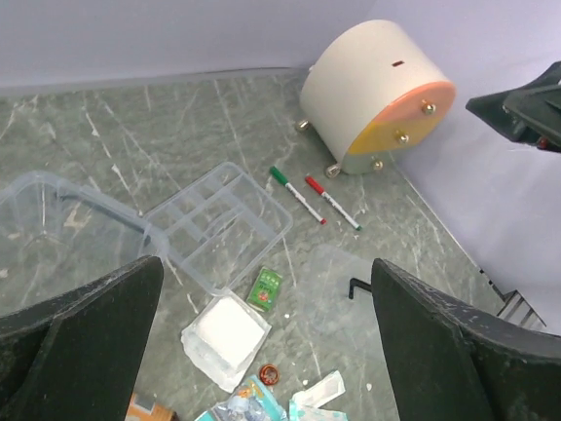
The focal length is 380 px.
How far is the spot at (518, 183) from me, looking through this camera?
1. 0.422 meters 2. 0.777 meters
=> 2
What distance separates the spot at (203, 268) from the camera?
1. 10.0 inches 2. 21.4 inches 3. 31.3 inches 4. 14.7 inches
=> 2
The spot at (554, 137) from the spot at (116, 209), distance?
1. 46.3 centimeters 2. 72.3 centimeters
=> 1
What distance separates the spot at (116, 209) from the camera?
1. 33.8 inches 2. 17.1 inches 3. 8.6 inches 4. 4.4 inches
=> 2
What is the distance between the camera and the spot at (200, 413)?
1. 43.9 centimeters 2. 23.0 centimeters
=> 1
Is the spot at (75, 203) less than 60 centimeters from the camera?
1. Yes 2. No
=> 1
